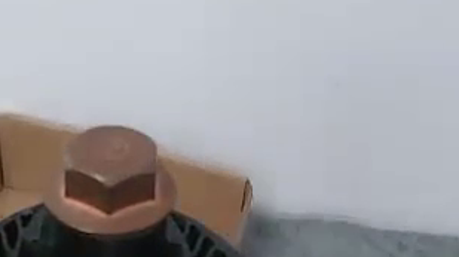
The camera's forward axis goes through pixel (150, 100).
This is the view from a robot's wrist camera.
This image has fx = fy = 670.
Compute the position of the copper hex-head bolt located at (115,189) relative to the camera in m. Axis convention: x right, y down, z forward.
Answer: [-0.005, 0.015, 0.108]
